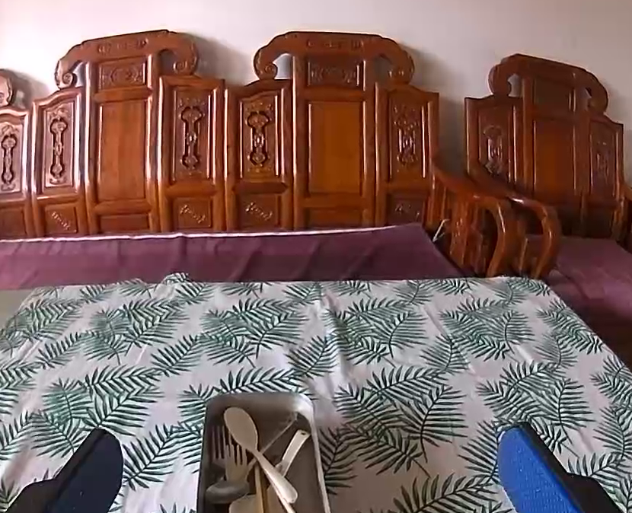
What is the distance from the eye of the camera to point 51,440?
489mm

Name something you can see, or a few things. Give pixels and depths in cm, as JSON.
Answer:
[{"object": "carved wooden sofa", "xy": [237, 145], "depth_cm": 147.8}, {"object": "pale spoon", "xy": [246, 428], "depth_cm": 50.3}, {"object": "leaf-print cloth", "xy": [427, 390], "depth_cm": 61.7}, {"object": "utensils", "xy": [260, 466], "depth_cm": 46.1}]

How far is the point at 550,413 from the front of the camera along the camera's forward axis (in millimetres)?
566

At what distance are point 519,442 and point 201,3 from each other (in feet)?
5.326

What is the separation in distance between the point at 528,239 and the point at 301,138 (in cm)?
76.9

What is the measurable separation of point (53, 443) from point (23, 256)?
102.9cm

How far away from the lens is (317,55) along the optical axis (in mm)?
1432

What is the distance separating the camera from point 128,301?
2.716 ft

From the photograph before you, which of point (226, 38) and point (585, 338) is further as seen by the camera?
point (226, 38)

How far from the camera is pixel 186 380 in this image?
62.1cm

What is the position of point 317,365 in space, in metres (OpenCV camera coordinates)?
(0.002, 0.158, 0.667)

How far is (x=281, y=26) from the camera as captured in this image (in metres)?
1.432

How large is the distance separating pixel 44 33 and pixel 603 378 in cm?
189.0

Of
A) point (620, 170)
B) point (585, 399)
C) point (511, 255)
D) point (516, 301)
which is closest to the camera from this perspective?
point (585, 399)

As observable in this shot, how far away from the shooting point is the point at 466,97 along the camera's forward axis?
5.017 ft

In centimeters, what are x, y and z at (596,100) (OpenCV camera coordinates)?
(107.3, -62.3, 150.4)

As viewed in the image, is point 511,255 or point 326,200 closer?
point 511,255

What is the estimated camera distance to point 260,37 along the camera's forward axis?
1.438 metres
